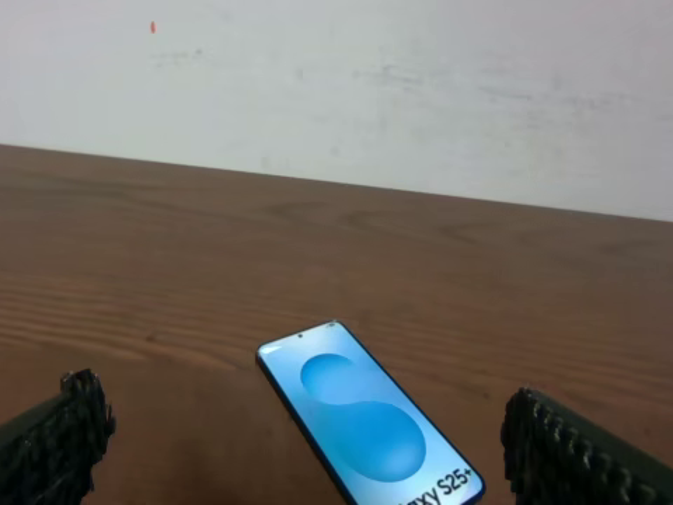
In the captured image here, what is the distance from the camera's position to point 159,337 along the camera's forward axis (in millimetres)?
333

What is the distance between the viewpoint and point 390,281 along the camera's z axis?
0.441 m

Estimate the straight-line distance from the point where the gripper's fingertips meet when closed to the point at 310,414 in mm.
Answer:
205

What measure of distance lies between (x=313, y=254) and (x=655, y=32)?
471 mm

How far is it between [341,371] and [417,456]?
3.00 inches

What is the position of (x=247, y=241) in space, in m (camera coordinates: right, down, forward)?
(-0.092, -0.011, 0.465)

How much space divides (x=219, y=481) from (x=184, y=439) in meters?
0.035

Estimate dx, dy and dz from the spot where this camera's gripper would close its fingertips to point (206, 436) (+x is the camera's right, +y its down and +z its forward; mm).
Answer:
(-72, 78, 176)

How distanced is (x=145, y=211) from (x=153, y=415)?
27.7cm

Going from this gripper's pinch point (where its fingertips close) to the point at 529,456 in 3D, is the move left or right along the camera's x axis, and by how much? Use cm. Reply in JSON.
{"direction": "right", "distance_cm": 4.4}

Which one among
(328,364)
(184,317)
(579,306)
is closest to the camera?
(328,364)

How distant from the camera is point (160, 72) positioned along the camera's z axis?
54.5 centimetres

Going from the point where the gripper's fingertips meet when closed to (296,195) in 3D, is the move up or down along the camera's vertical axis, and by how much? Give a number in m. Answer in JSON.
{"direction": "up", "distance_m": 0.106}

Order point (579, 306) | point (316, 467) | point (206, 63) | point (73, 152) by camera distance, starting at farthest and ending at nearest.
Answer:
point (73, 152) → point (206, 63) → point (579, 306) → point (316, 467)

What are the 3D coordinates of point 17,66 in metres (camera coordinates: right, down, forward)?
(-0.397, -0.231, 0.535)

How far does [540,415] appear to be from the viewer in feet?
0.281

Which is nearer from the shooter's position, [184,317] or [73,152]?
[184,317]

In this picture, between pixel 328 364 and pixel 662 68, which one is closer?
pixel 328 364

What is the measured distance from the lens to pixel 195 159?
1.984 feet

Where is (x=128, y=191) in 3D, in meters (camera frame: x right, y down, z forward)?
(-0.247, -0.072, 0.523)

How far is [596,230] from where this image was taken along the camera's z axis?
606mm

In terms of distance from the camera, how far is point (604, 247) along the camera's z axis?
569mm

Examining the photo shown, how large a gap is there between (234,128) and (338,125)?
0.441 ft

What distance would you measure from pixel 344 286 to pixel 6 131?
0.513m

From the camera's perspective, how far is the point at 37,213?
0.455 meters

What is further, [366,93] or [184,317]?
[366,93]

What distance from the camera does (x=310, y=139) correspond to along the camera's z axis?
595 mm
